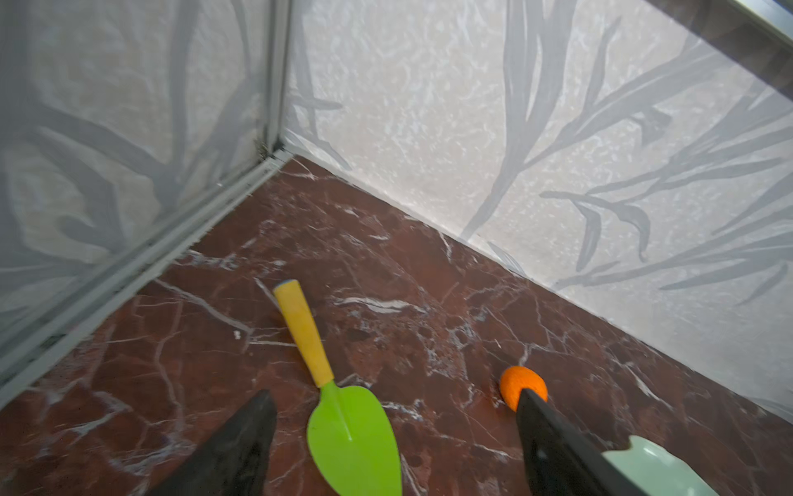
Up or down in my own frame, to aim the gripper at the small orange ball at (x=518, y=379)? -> Shift down.
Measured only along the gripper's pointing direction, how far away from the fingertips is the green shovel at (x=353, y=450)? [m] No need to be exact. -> Around 0.08 m to go.
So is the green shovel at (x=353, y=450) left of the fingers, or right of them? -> Going by the photo, left.
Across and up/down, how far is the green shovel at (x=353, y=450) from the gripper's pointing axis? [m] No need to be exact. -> It's 0.03 m to the left and 0.17 m down.
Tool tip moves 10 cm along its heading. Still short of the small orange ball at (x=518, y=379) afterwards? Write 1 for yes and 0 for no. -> 1
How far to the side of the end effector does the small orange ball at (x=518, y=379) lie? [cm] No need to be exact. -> That's 15 cm to the right.
